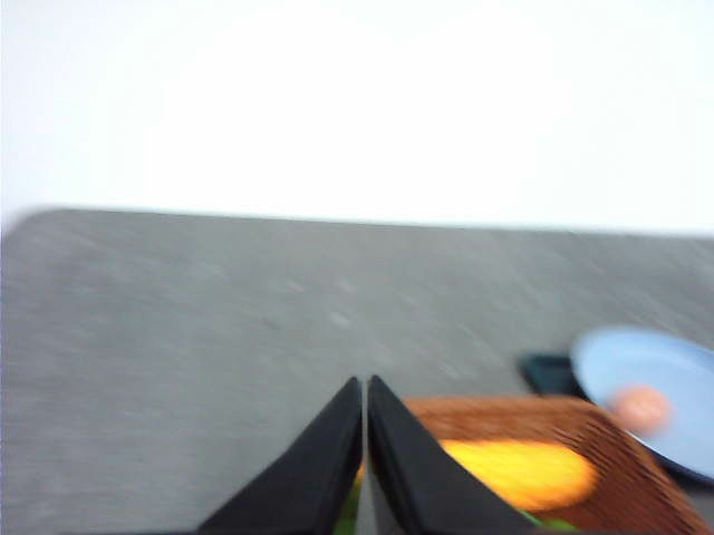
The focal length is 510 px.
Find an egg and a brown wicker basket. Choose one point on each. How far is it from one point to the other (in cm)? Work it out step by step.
Egg: pixel (640, 407), depth ≈ 46.8 cm
Brown wicker basket: pixel (636, 498), depth ≈ 37.1 cm
Gap across the image ≈ 6.8 cm
Depth gap = 46.8 - 37.1 = 9.7 cm
Straight-line distance = √(gap across the image² + depth gap²) = √(6.8² + 9.7²) = 11.8 cm
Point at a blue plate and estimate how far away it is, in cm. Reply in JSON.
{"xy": [614, 357], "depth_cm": 57.3}
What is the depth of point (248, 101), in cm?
72.3
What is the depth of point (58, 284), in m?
0.59
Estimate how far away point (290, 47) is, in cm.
69.8
